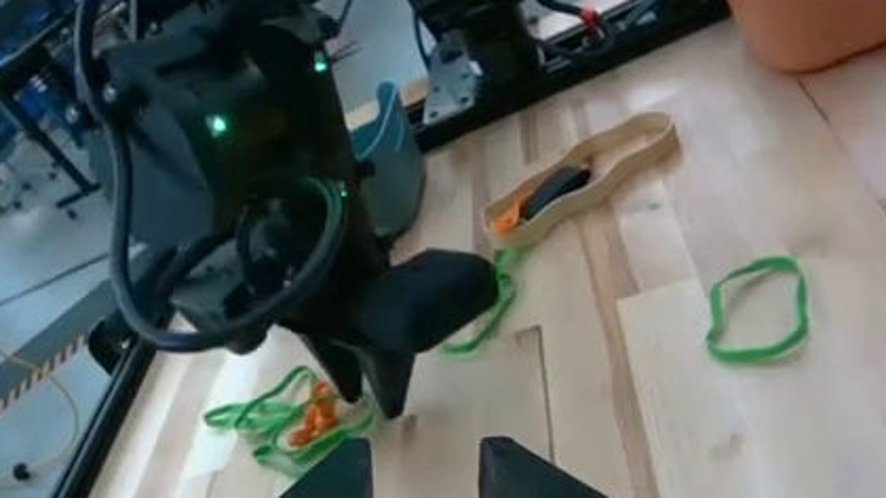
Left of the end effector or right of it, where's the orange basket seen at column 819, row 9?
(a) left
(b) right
b
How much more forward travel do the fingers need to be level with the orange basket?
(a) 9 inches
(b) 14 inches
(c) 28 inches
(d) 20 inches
b
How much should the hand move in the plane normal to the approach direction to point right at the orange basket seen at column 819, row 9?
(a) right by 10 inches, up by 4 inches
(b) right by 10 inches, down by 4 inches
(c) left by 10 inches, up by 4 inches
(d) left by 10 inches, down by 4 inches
a
